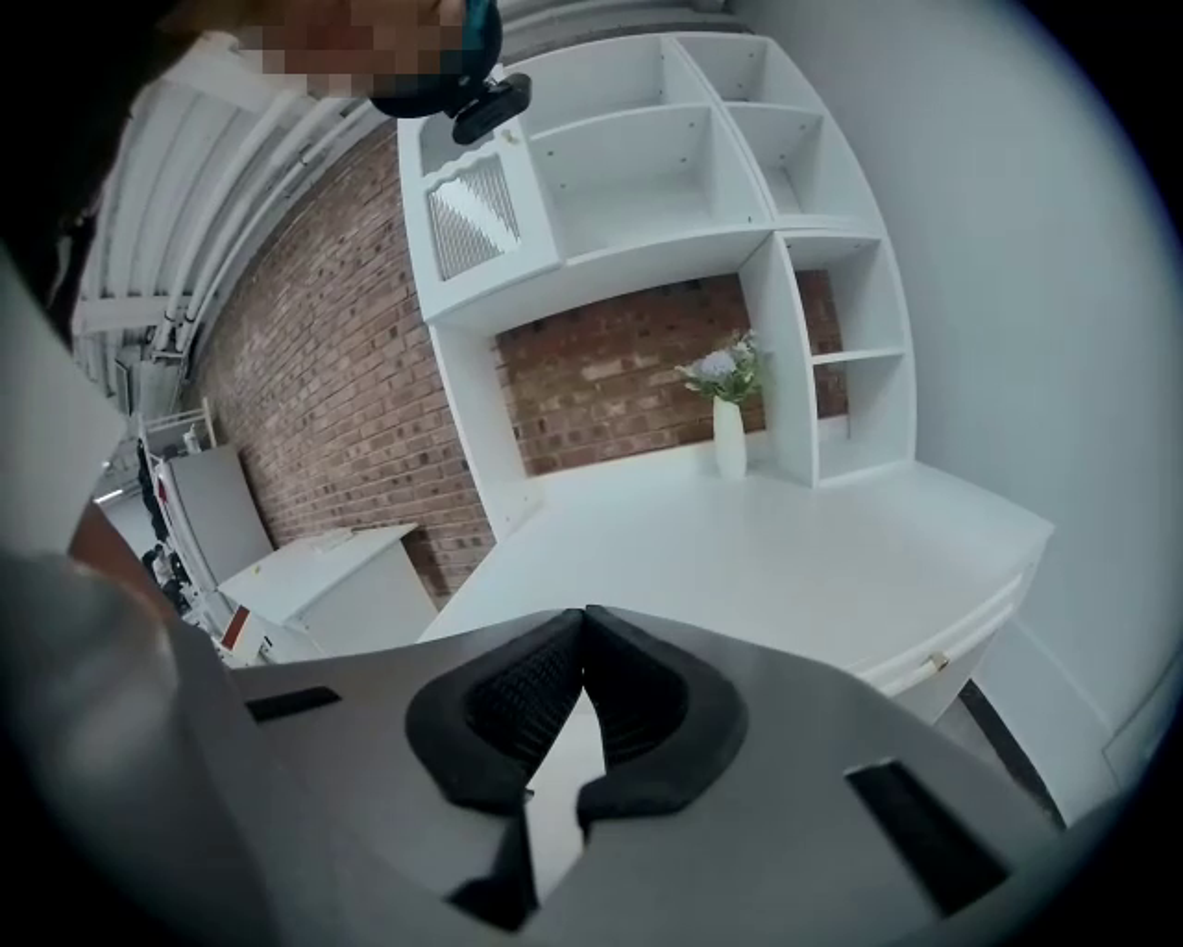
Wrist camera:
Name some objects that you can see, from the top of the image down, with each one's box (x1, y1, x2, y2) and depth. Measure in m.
1. flower bouquet: [678, 331, 760, 479]; 0.528 m
2. white vase: [713, 398, 747, 481]; 0.605 m

